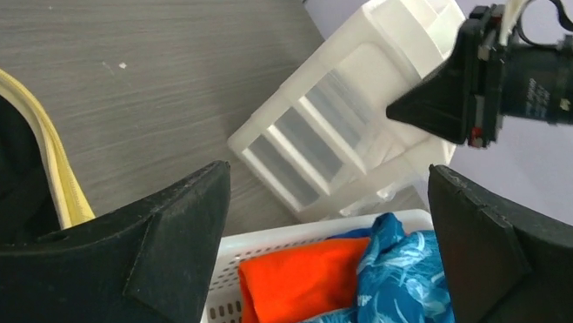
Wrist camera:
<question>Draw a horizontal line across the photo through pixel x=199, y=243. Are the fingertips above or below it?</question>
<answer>above</answer>
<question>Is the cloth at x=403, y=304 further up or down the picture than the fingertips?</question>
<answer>down</answer>
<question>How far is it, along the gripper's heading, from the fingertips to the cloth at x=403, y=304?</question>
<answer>2.1 centimetres</answer>
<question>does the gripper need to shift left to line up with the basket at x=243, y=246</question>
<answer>yes</answer>
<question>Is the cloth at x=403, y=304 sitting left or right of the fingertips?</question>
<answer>right</answer>
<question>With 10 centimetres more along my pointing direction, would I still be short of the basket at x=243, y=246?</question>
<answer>no</answer>
